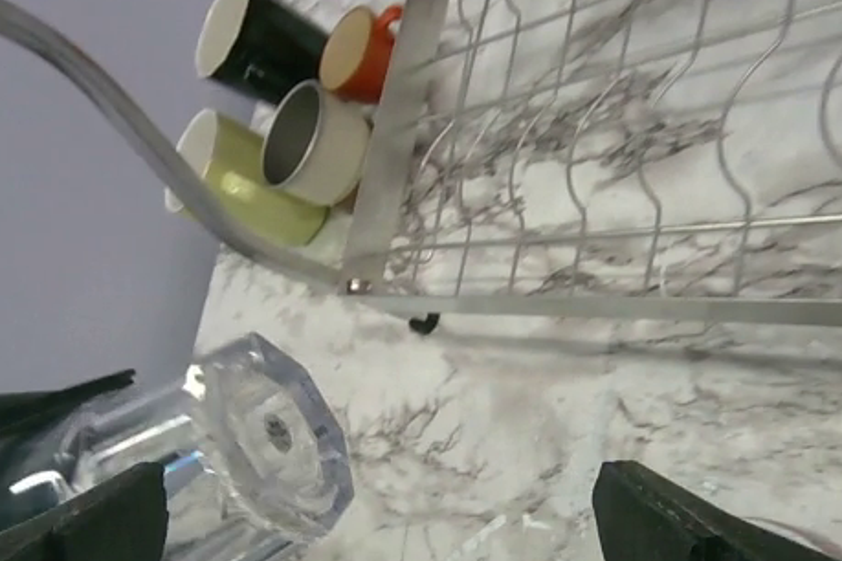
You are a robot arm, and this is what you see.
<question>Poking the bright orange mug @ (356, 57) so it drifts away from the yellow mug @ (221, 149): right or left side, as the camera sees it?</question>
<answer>left</answer>
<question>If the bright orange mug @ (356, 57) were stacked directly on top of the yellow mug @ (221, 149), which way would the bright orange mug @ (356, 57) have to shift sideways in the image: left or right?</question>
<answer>left</answer>
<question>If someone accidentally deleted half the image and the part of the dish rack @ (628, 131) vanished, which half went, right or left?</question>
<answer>right</answer>
